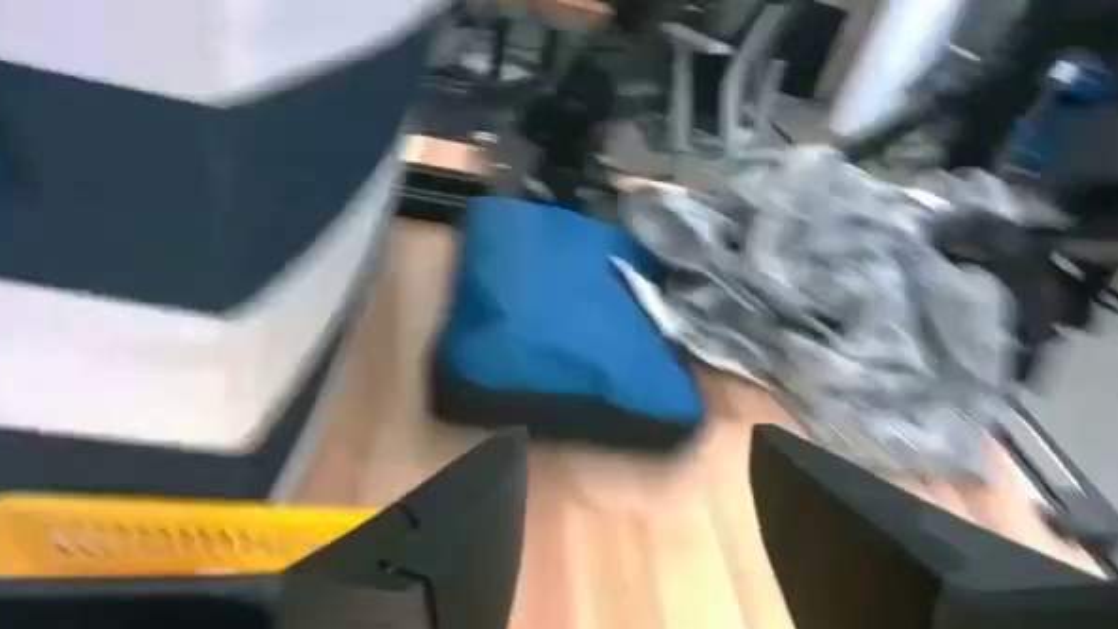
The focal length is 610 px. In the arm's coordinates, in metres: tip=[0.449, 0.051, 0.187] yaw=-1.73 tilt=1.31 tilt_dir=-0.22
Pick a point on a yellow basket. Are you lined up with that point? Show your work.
Yellow basket: pixel (153, 533)
Where the gripper would land if lowered vertically: below the image
Error right in the image ≈ -0.151 m
Error up in the image ≈ 0.072 m
Image right, in the arm's axes = (cos(yaw), sin(yaw)) = (cos(-1.73), sin(-1.73)) = (-0.159, -0.987)
Image up, in the arm's axes = (-sin(yaw), cos(yaw)) = (0.987, -0.159)
Move = error right * image right + error up * image up = -0.151 * (-0.159, -0.987) + 0.072 * (0.987, -0.159) = (0.095, 0.138) m
New position = tip + move = (0.449, 0.051) + (0.095, 0.138) = (0.544, 0.189) m
Distance to move = sqrt(0.095^2 + 0.138^2) = 0.168 m
Lined up (within 0.02 m)? 0.168 >= 0.02, so no
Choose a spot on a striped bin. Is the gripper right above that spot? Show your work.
Striped bin: pixel (172, 208)
Where the gripper would land if lowered vertically: below the image
Error right in the image ≈ -0.117 m
Error up in the image ≈ 0.066 m
Image right, in the arm's axes = (cos(yaw), sin(yaw)) = (cos(-1.73), sin(-1.73)) = (-0.159, -0.987)
Image up, in the arm's axes = (-sin(yaw), cos(yaw)) = (0.987, -0.159)
Move = error right * image right + error up * image up = -0.117 * (-0.159, -0.987) + 0.066 * (0.987, -0.159) = (0.084, 0.105) m
New position = tip + move = (0.449, 0.051) + (0.084, 0.105) = (0.533, 0.156) m
Distance to move = sqrt(0.084^2 + 0.105^2) = 0.134 m
Lined up (within 0.02 m)? 0.134 >= 0.02, so no
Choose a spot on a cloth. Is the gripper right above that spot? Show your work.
Cloth: pixel (835, 284)
Where the gripper would land if lowered vertically: below the image
Error right in the image ≈ 0.204 m
Error up in the image ≈ 0.329 m
Image right, in the arm's axes = (cos(yaw), sin(yaw)) = (cos(-1.73), sin(-1.73)) = (-0.159, -0.987)
Image up, in the arm's axes = (-sin(yaw), cos(yaw)) = (0.987, -0.159)
Move = error right * image right + error up * image up = 0.204 * (-0.159, -0.987) + 0.329 * (0.987, -0.159) = (0.292, -0.254) m
New position = tip + move = (0.449, 0.051) + (0.292, -0.254) = (0.741, -0.203) m
Distance to move = sqrt(0.292^2 + (-0.254)^2) = 0.387 m
Lined up (within 0.02 m)? 0.387 >= 0.02, so no
